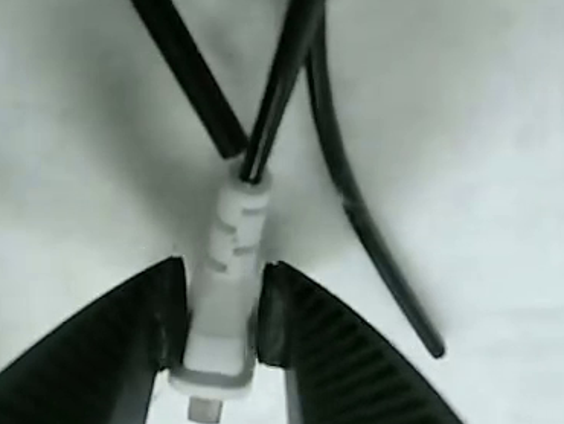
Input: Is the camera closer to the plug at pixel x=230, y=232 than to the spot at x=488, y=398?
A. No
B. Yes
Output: B
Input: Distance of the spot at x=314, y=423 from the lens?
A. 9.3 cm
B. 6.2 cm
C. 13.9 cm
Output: A
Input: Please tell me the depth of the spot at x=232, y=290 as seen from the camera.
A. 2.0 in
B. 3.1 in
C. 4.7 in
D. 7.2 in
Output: C
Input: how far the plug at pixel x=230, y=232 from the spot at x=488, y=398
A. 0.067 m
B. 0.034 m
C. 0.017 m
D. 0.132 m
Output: A
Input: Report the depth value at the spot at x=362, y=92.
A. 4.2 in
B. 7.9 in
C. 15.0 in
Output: A
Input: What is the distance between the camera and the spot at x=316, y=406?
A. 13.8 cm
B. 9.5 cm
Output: B
